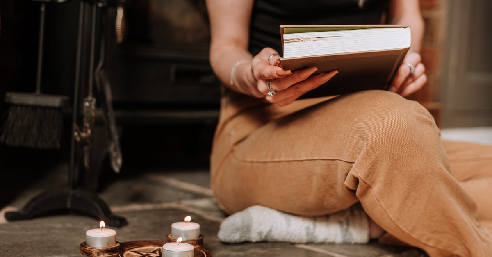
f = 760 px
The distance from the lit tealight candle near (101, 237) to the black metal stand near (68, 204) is 27.7 cm.
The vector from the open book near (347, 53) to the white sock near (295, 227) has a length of 32.4 cm.
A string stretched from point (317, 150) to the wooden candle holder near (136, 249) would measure 28.0 cm.
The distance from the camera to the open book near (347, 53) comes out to 91.5 cm.
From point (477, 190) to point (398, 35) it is 34.1 cm.
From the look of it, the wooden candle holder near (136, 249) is 100.2 cm from the camera.
